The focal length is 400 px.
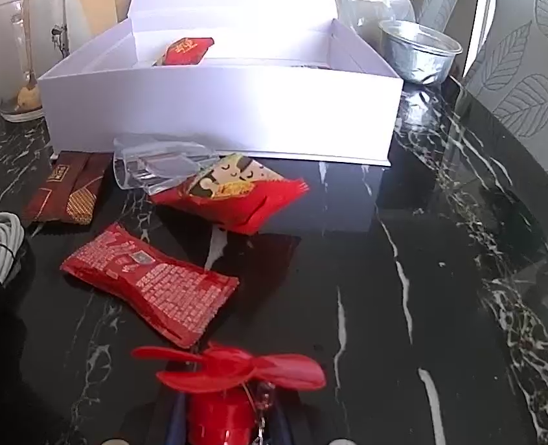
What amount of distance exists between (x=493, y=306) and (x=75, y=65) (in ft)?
1.004

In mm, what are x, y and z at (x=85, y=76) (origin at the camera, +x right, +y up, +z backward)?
(-108, 90, -206)

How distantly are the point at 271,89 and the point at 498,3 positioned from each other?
0.531m

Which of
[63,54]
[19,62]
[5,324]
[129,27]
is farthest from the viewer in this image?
[129,27]

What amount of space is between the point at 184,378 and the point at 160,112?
174 mm

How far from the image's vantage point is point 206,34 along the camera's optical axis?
0.396 m

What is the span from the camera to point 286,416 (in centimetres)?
8.5

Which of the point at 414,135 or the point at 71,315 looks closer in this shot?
the point at 71,315

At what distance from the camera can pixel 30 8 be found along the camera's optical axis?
23.3 cm

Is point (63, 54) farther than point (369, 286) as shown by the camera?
Yes

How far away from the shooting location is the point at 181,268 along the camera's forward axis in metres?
0.159

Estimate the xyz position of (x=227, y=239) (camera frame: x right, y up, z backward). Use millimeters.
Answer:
(-22, -8, -186)

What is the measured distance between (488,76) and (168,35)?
45.5 cm

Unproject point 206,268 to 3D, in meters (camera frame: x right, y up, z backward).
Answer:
(-0.029, -0.020, -0.170)

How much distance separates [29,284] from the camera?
153 mm

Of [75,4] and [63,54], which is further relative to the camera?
[75,4]

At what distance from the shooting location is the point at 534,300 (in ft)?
0.555

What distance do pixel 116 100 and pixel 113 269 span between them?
117 mm

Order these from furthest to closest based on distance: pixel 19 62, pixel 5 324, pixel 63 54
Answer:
pixel 63 54, pixel 19 62, pixel 5 324

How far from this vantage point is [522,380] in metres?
0.133

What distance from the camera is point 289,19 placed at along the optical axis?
388 millimetres

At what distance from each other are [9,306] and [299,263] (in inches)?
5.18

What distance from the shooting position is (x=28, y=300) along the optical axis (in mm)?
146
